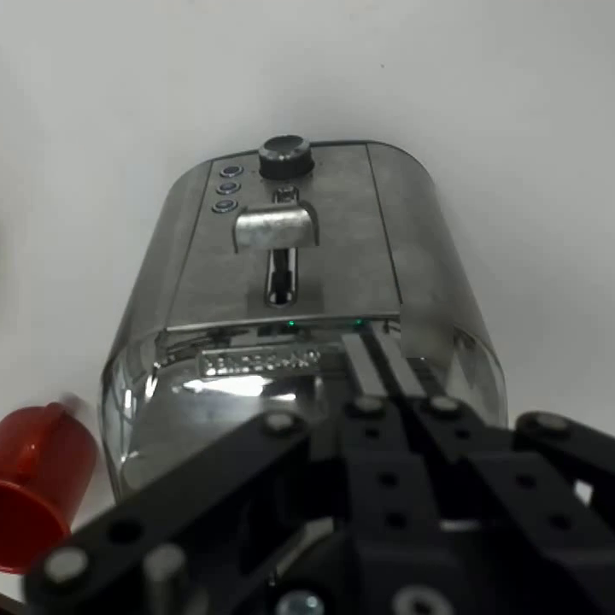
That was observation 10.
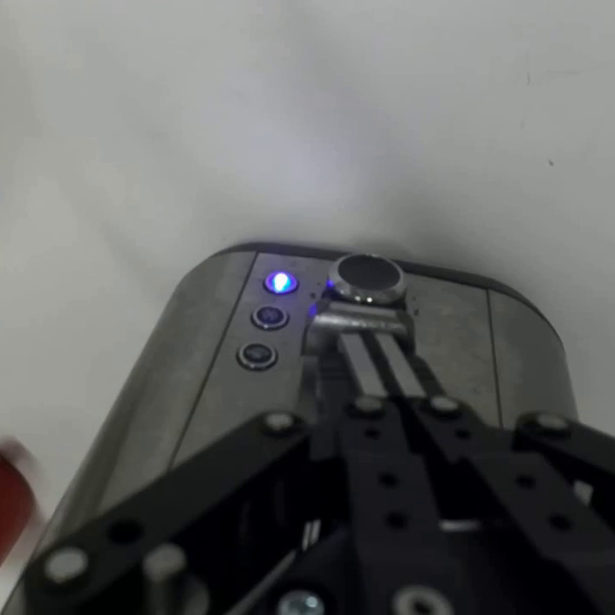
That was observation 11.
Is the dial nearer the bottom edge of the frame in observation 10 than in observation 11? no
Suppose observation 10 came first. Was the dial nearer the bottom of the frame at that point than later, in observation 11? no
